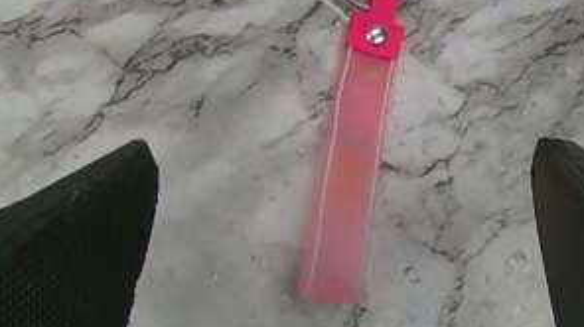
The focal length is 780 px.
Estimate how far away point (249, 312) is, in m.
0.239
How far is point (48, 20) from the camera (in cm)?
24.6
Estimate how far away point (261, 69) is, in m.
0.257
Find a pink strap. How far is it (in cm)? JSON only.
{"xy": [338, 239], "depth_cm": 23.2}
